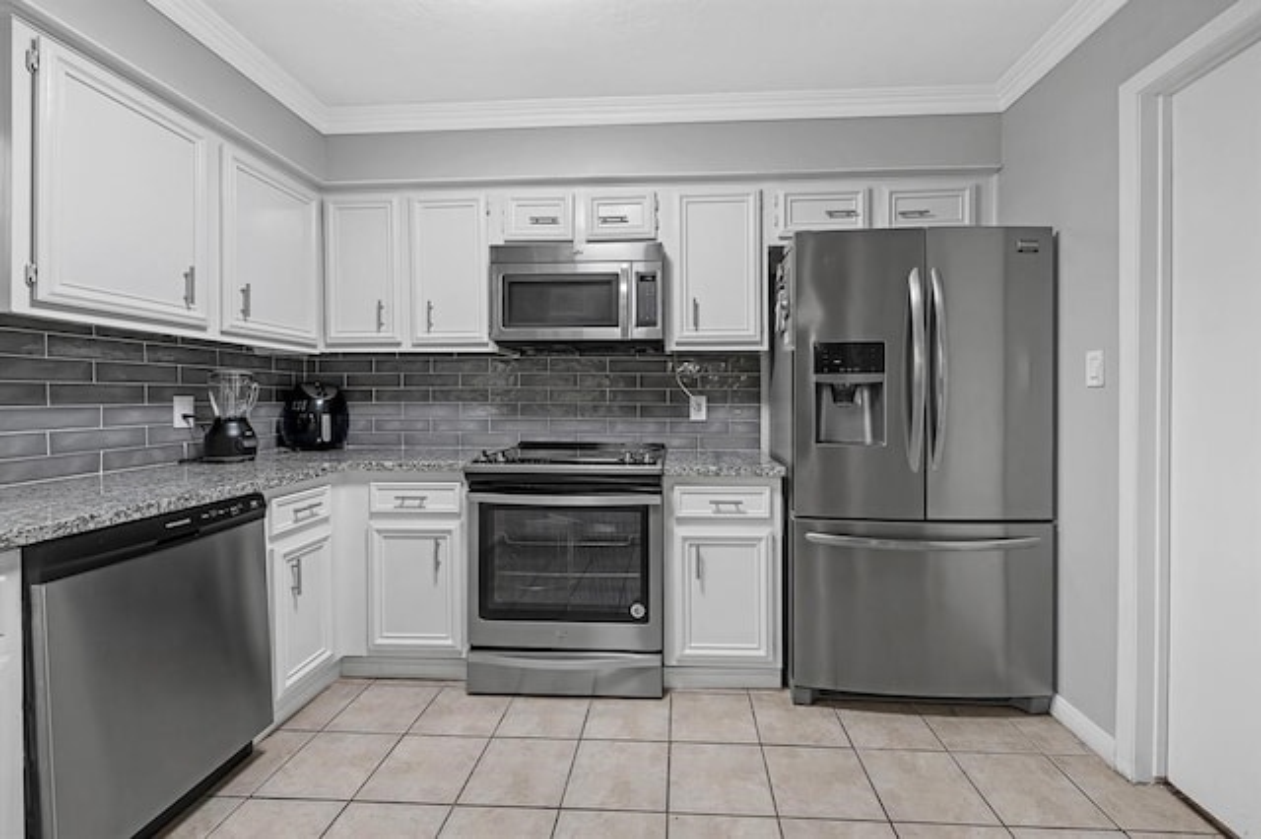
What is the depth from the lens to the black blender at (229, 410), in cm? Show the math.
Edge pixels: (230, 369), (229, 462)
Physical span parallel to the image plane: about 35.9 cm
Span in the image = sqrt((230 - 229)^2 + (462 - 369)^2) = 93 px
Focal length: about 710 px
Depth = focal length * physical span / span in the image = 710 * 35.9 / 93 = 274.1 cm
